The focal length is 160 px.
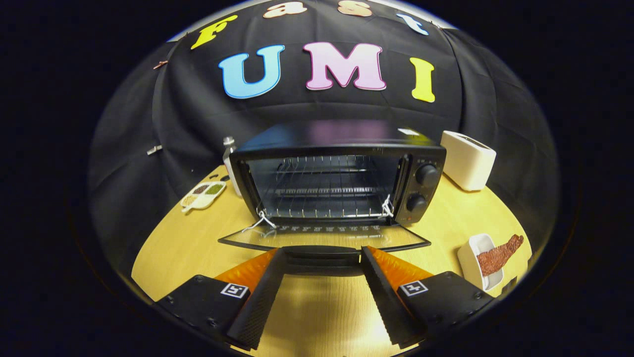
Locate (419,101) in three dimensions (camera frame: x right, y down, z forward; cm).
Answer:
(49.3, -48.3, 59.9)

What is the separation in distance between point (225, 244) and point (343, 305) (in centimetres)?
24.9

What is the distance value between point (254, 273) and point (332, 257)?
71 millimetres

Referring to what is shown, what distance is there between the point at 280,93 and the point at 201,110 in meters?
0.396

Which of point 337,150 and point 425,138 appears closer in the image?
point 337,150

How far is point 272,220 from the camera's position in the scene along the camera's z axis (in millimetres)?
294

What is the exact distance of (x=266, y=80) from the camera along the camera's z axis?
1.748 ft

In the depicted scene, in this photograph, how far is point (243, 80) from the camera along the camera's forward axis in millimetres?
512

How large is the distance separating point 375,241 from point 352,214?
71 mm

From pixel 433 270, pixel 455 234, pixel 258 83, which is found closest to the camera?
pixel 433 270

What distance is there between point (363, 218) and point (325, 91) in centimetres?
61.2

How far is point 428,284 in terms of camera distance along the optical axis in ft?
0.191

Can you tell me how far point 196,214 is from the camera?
355mm

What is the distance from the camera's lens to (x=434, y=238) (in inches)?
9.70

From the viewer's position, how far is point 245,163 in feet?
0.710

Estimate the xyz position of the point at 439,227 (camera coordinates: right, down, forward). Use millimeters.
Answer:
(252, 105, 269)

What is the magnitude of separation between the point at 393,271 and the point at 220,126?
2.709 ft

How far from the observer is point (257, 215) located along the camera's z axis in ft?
0.928

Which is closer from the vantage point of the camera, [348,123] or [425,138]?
[425,138]

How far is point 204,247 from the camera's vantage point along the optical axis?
0.251 m

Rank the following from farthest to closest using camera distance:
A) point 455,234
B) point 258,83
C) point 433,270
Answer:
point 258,83, point 455,234, point 433,270

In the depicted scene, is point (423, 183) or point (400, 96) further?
point (400, 96)

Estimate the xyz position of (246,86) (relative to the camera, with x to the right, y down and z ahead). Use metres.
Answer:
(-0.334, -0.501, 0.533)
